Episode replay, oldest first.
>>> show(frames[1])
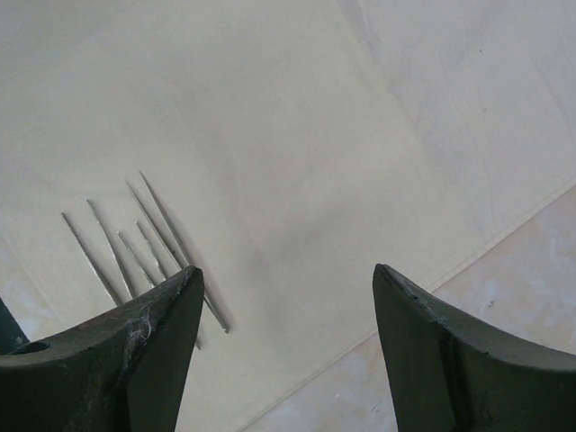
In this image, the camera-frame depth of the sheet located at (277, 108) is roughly 298 mm.
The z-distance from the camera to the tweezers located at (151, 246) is 284 mm.
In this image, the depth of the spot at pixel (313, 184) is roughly 297 mm.
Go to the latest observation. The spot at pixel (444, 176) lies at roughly 306 mm from the camera.
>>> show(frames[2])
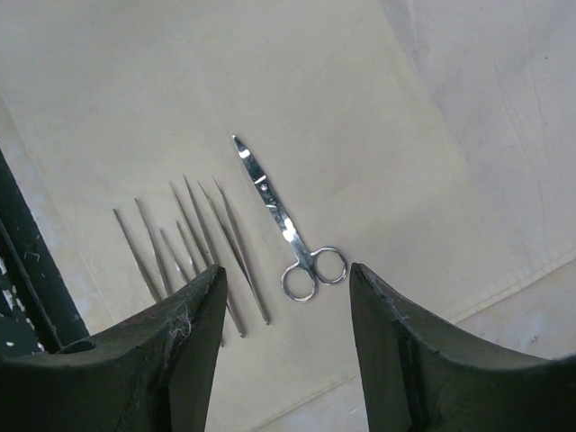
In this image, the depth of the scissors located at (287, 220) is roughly 297 mm.
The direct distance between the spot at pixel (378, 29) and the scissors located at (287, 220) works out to 162 mm.
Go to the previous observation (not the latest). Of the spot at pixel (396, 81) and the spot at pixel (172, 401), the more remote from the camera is the spot at pixel (396, 81).
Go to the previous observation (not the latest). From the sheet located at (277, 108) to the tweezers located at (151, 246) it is 138 mm.
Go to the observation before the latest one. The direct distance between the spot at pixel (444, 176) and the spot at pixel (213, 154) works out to 181 mm.
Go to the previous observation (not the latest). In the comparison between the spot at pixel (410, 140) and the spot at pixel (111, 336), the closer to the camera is the spot at pixel (111, 336).
